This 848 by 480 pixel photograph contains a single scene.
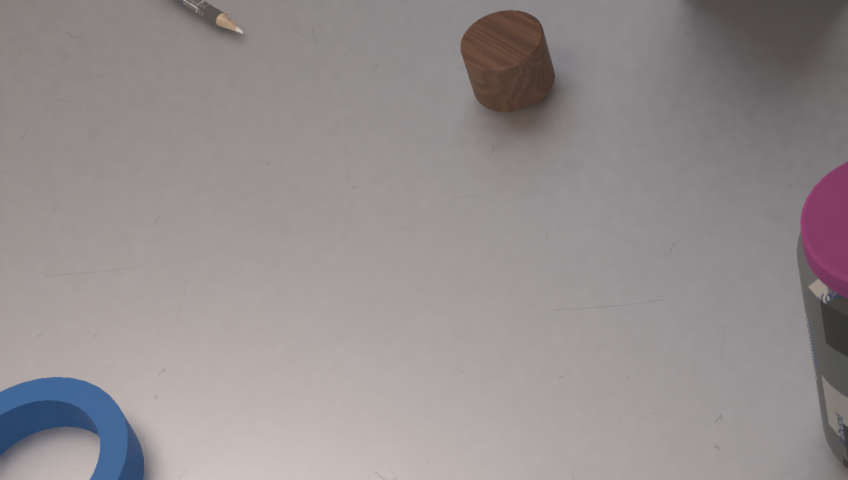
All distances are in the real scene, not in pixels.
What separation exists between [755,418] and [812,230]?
15.5 cm

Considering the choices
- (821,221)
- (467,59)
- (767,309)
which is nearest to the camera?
(821,221)

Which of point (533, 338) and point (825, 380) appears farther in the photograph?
point (533, 338)

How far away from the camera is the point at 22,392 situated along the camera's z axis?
101.8cm

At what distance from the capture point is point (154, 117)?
1.17m

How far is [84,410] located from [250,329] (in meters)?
0.10

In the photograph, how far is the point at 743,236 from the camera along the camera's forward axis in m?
1.00

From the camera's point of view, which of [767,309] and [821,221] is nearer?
[821,221]

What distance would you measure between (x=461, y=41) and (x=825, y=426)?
322 mm

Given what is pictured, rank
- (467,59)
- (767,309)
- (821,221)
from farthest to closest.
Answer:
(467,59) → (767,309) → (821,221)

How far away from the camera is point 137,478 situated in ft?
3.24

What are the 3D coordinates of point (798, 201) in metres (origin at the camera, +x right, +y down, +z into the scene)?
(0.191, -0.020, 1.008)

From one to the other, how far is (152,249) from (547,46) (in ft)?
0.81

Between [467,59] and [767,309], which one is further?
[467,59]

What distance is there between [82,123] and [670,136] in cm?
35.7

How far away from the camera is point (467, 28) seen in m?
1.15

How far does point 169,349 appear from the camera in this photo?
1046mm

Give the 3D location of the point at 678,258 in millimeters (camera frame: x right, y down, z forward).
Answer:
(129, 9, 1003)

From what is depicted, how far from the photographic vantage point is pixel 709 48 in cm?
109.3

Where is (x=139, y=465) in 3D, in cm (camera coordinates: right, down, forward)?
(-14.3, 11.3, 99.1)

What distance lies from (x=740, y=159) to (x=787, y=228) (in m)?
0.06

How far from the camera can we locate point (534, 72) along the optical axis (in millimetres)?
1082

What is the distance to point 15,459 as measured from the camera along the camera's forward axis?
1.02 meters
